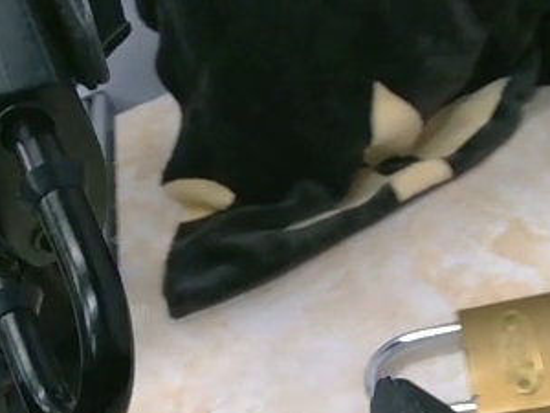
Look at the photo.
- Find the distance between the spot at (303, 369) and the camera. Report lengths in millimetres.
- 431 millimetres
- Say which is nearer to the lens: the spot at (547, 98) or the spot at (17, 127).
- The spot at (17, 127)
- From the camera, how far is the spot at (492, 10)? Report lengths in millimetres.
- 481 millimetres
- whats closer to the camera the spot at (318, 158) or the spot at (134, 105)
- The spot at (318, 158)
- Find the distance between the spot at (444, 182) and the camera. Report lengths in millimetres.
- 509 millimetres
